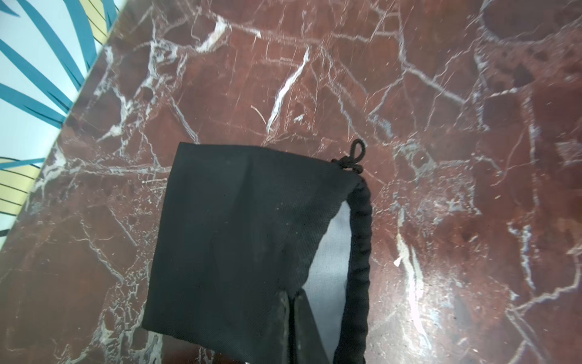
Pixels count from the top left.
Find the depth of the spot at (377, 115). [centimetres] Format: JSON
Answer:
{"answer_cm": 25.6}
From the camera, how far is the spot at (150, 111), in centimetres? Format: JSON
Answer:
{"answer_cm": 30.2}
Who is nearer to the camera, the spot at (511, 149) or the spot at (177, 41)? Format: JSON
Answer:
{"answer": "spot at (511, 149)"}
What's the distance to the spot at (89, 333) from the camera position, in centimetres? Format: JSON
Answer:
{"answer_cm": 24.5}
